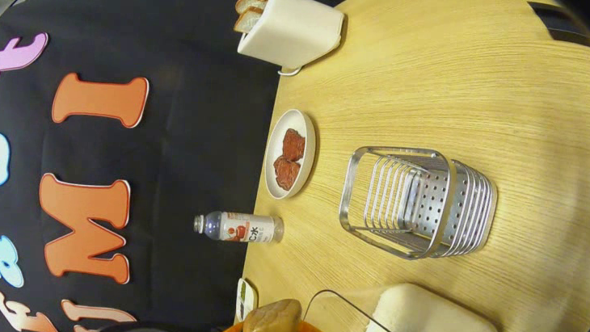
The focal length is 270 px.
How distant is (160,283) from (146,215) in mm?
271

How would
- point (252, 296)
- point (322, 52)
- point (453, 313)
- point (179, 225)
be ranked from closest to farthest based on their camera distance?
point (453, 313)
point (322, 52)
point (252, 296)
point (179, 225)

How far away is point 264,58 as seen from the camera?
0.53 m

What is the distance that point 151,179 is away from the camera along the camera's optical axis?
25.54 inches

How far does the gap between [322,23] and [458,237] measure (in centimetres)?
43.3

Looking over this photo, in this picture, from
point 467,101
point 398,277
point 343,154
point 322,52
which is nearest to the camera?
point 467,101

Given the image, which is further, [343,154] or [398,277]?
[343,154]

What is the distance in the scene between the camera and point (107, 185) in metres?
0.59

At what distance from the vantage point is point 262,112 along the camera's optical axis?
30.40 inches

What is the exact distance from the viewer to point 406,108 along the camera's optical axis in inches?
11.40

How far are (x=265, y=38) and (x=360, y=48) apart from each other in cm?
16.9

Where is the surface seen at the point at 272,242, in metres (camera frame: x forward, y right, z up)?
(0.544, -0.047, -0.191)

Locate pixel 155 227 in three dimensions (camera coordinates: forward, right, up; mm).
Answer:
(658, -407, -194)

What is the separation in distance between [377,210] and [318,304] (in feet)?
0.68

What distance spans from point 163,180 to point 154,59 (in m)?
0.41

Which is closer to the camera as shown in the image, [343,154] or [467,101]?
[467,101]

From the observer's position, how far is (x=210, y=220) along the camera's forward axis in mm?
483

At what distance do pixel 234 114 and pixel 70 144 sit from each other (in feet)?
1.65

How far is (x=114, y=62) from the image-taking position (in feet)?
1.85

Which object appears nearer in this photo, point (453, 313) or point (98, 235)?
point (453, 313)

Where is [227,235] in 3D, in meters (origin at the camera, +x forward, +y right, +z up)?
(0.485, -0.134, -0.156)

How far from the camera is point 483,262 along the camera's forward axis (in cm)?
16.3

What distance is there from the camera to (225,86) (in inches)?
28.23
